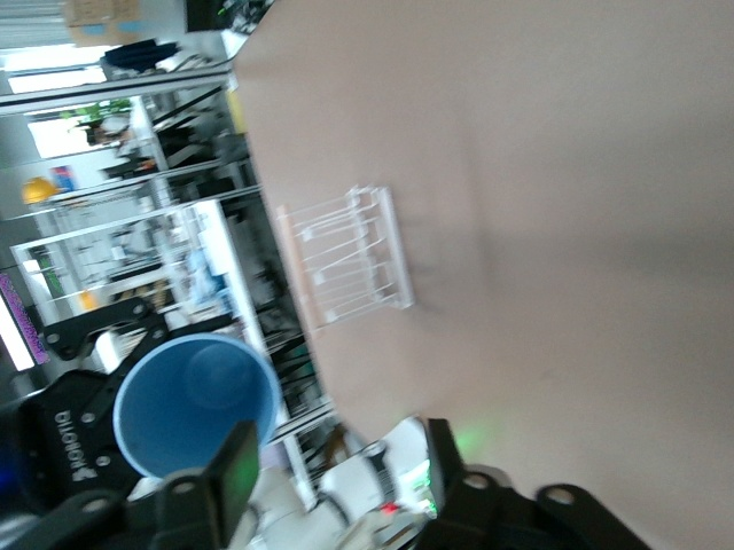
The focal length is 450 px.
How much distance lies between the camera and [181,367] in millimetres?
233

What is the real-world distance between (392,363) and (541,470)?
0.43 m

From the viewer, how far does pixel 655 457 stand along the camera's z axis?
0.50 meters

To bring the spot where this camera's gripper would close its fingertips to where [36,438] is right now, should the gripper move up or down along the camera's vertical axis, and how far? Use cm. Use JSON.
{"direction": "down", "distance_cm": 3.1}

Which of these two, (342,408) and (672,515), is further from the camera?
(342,408)

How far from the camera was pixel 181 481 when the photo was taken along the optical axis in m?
0.11

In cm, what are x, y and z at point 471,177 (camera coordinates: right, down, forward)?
(14.1, -13.8, 61.2)

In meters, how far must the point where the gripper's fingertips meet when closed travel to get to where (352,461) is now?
0.86

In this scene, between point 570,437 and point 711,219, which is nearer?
point 711,219

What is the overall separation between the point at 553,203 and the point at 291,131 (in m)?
0.79

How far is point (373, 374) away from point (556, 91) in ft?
2.87

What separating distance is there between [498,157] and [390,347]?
0.58 m

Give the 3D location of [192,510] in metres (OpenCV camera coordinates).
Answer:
(-0.041, 0.054, 0.102)

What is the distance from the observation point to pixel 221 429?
229 millimetres

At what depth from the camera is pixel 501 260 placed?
614 millimetres

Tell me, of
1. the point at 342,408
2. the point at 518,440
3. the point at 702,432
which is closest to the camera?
the point at 702,432

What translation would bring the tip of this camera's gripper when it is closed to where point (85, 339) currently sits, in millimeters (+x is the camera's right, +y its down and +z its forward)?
(-172, -19, 119)

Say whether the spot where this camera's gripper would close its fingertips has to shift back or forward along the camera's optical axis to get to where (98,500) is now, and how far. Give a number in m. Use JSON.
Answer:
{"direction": "back", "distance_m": 0.059}

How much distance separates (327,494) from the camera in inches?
35.35

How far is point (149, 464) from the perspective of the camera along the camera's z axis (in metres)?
0.20

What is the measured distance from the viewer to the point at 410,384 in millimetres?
1000

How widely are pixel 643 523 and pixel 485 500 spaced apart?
59.4cm

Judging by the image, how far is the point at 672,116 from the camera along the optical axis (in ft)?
1.23

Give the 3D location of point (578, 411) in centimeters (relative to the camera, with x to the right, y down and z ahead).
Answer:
(27.4, 17.8, 57.9)

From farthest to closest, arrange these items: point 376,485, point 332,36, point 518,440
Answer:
1. point 376,485
2. point 332,36
3. point 518,440

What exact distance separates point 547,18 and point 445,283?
414 millimetres
